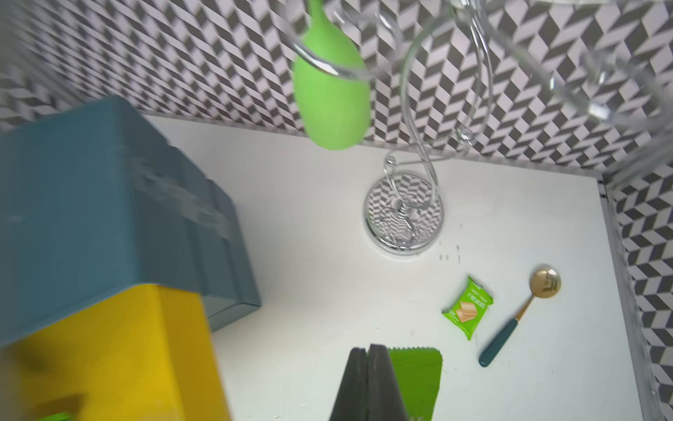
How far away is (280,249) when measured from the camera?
1.365 feet

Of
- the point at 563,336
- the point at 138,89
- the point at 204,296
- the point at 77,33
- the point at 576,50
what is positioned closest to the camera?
the point at 204,296

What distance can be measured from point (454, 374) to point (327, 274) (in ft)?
0.754

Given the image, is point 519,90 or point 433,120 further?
point 433,120

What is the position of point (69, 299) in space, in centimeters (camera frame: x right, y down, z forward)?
(-19.6, 6.1, 17.5)

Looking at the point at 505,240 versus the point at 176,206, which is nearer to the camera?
the point at 176,206

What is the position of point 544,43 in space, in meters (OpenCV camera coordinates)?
(0.261, -0.195, 0.294)

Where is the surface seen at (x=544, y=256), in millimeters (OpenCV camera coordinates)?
(355, 74, 396)

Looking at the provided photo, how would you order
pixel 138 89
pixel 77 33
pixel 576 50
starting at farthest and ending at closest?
1. pixel 138 89
2. pixel 77 33
3. pixel 576 50

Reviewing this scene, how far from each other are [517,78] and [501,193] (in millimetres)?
189

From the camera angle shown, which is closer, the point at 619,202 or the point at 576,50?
the point at 576,50

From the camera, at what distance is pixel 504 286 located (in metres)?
0.379

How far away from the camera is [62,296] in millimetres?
177

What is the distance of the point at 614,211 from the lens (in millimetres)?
429

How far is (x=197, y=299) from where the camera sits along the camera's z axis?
23.5cm

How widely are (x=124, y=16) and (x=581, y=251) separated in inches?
32.76

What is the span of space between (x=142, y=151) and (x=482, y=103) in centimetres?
47.3

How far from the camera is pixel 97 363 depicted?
0.233m

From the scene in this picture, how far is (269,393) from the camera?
0.338 metres

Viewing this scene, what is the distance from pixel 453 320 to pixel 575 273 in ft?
0.746

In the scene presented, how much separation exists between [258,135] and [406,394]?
50.4cm

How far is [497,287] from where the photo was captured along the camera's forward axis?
1.243 feet

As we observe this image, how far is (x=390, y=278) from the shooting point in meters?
0.390
